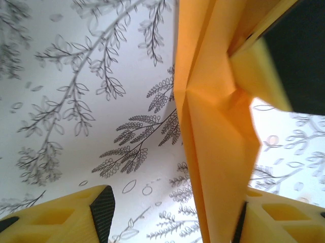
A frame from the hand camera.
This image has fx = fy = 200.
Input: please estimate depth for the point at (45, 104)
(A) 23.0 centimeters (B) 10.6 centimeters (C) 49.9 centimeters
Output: (B)
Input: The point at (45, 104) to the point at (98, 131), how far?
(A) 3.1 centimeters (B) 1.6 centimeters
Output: (A)
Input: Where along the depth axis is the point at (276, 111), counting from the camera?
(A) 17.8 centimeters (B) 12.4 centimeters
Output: (B)
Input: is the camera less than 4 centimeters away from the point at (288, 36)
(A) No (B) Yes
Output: (A)
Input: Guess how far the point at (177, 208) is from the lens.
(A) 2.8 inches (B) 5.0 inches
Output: (B)
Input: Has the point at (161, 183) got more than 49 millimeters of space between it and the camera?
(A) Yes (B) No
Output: (A)
